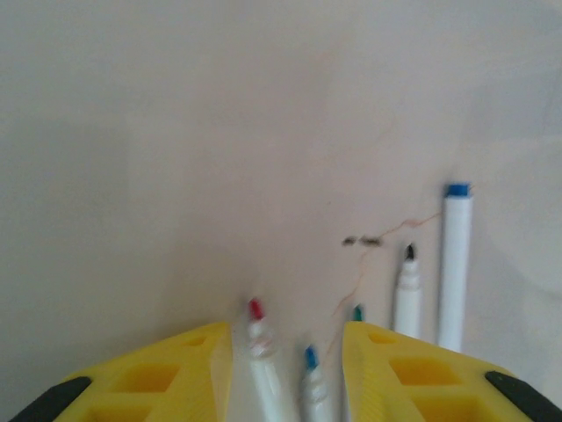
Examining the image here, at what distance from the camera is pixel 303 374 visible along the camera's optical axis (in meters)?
0.111

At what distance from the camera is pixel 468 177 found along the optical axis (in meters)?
0.151

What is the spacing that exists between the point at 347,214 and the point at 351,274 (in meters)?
0.021

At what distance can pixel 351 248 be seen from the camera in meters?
0.117

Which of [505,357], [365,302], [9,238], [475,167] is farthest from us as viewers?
[505,357]

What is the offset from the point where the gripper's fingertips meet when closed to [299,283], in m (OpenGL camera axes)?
(0.004, 0.012, -0.013)

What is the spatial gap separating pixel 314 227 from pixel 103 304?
61 millimetres

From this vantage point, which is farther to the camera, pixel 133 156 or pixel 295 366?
pixel 295 366

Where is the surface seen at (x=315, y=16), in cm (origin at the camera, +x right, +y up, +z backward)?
(1.0, 5.7, -10.1)

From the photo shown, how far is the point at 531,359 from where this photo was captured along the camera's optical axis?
0.204 m

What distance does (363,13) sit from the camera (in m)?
0.111

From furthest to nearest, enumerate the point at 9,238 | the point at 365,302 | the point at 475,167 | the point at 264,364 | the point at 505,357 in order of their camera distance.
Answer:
the point at 505,357 > the point at 475,167 > the point at 365,302 > the point at 264,364 > the point at 9,238

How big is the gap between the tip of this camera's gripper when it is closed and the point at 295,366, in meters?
0.021

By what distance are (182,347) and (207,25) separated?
0.250 feet

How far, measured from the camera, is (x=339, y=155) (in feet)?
0.363

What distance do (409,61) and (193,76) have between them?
82 mm

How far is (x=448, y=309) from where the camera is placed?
0.469 feet

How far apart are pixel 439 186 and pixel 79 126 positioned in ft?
0.417

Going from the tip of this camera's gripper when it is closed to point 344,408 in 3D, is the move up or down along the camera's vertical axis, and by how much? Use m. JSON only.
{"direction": "down", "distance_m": 0.036}

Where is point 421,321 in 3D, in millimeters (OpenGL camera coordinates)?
(58, -46, -142)

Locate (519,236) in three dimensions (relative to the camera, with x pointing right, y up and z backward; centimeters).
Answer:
(12.6, -1.4, -18.1)

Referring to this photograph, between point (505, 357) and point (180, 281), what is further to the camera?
point (505, 357)

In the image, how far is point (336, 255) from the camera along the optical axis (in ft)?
0.374

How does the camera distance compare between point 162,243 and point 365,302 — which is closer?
point 162,243

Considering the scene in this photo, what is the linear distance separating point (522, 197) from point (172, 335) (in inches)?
7.19

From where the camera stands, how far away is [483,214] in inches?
6.31

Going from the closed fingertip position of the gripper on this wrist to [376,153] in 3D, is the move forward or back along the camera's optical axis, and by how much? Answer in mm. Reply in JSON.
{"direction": "forward", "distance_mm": 26}
